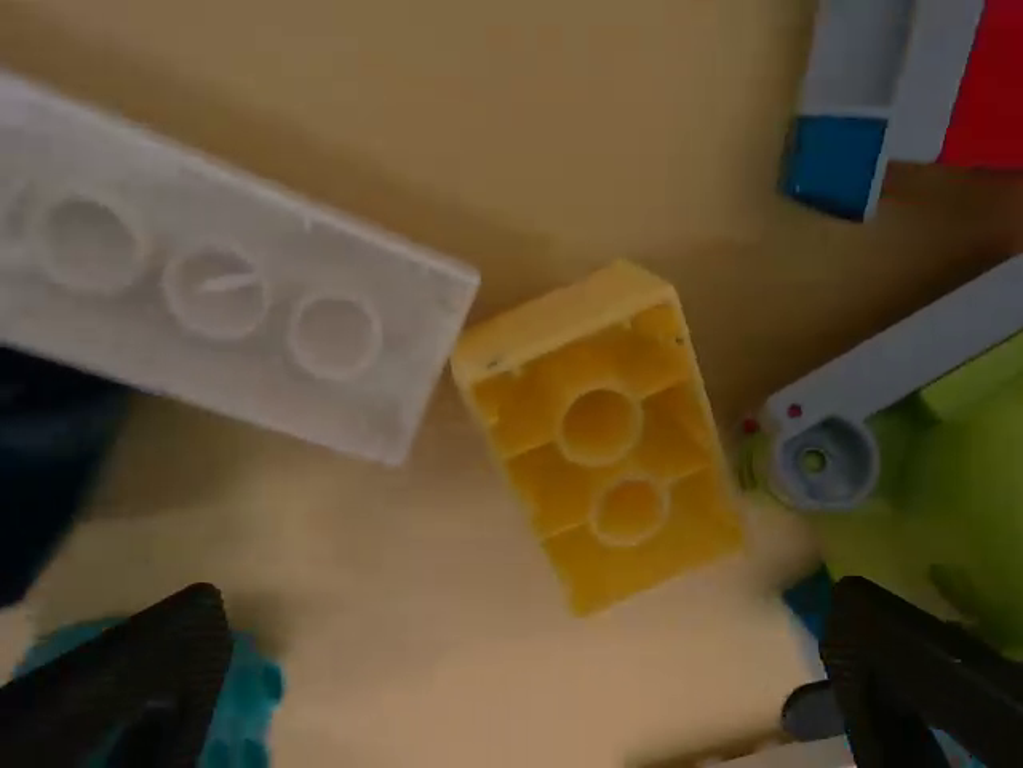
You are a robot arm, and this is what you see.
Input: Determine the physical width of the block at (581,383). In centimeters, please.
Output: 3.2 centimeters
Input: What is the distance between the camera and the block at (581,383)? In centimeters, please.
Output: 9.1 centimeters
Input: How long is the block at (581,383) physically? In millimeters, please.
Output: 51 millimeters
